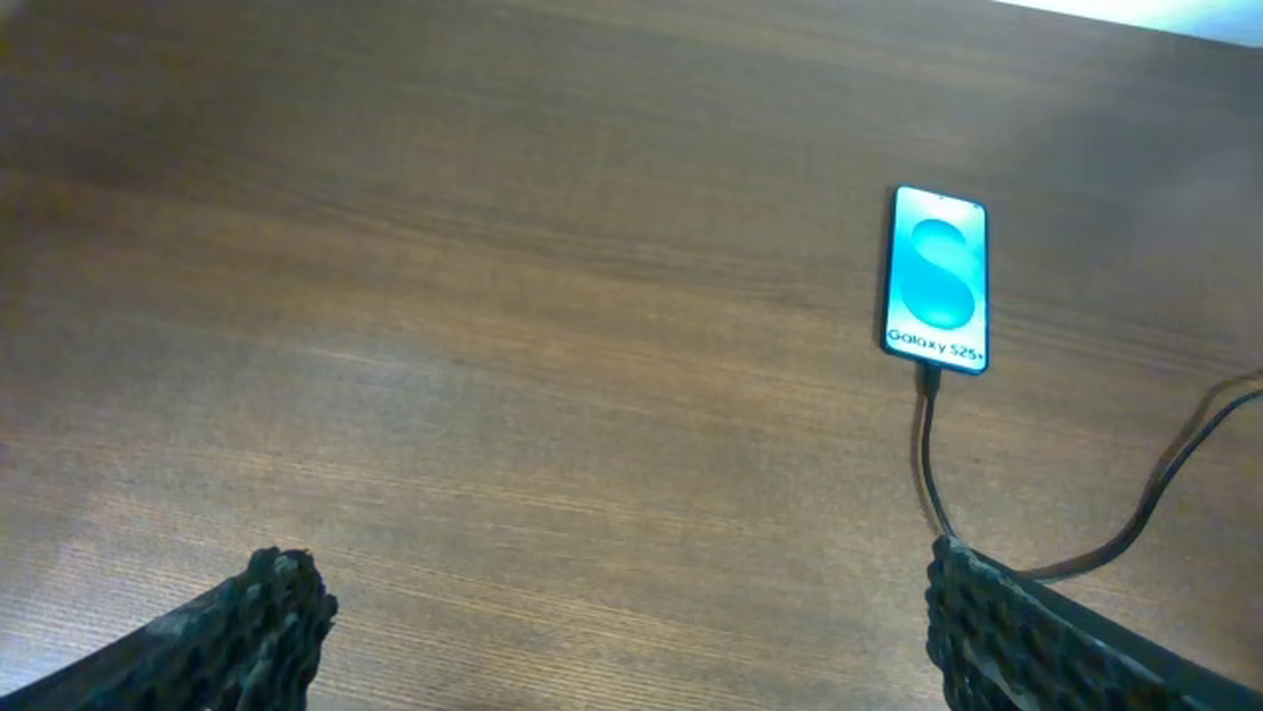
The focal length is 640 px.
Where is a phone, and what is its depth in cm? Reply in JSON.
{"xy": [936, 332], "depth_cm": 45.7}
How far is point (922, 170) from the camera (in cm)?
53.7
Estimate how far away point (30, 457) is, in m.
0.366
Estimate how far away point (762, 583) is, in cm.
37.6
